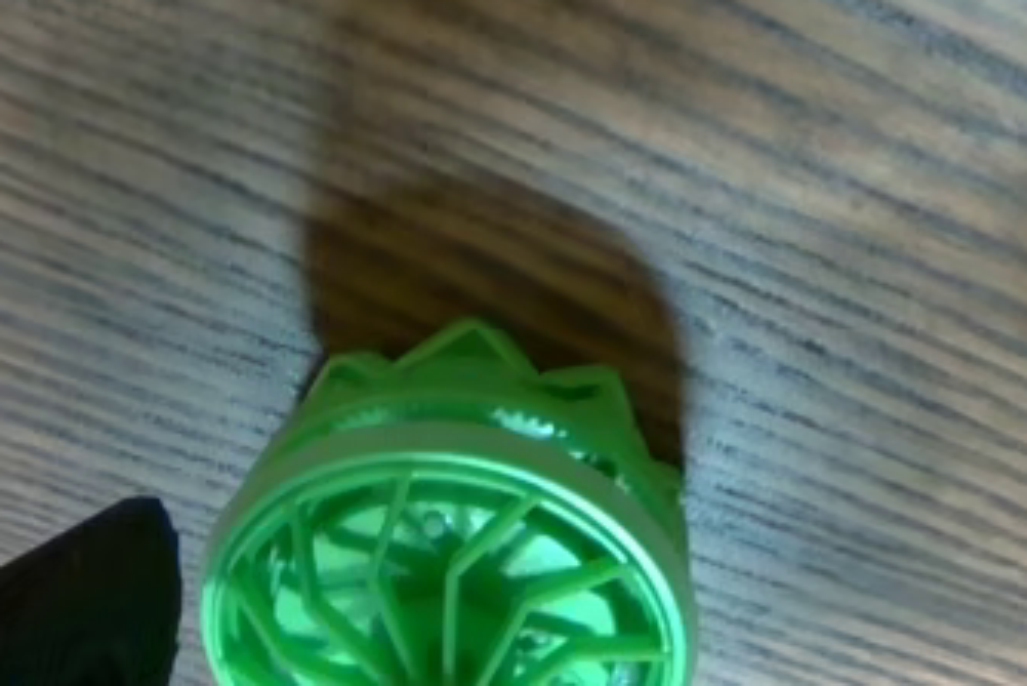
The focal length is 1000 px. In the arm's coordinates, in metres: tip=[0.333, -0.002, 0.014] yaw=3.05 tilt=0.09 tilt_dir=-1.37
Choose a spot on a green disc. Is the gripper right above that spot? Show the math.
Green disc: at (450, 589)
Going straight down, the gripper lands at: (619, 538)
Gap right in the image ≈ -0.016 m
Gap up in the image ≈ -0.003 m
Image right, in the arm's axes = (cos(yaw), sin(yaw)) = (cos(3.05), sin(3.05)) = (-0.996, 0.091)
Image up, in the arm's axes = (-sin(yaw), cos(yaw)) = (-0.091, -0.996)
Move = gap right × image right + gap up × image up = -0.016 × (-0.996, 0.091) + (-0.003) × (-0.091, -0.996) = (0.016, 0.002) m
Goal = tip + move = (0.333, -0.002) + (0.016, 0.002) = (0.349, 0.000) m
Length of the move = √(0.016² + 0.002²) = 0.016 m
Lined up (within 0.02 m)? 0.016 < 0.02, so yes
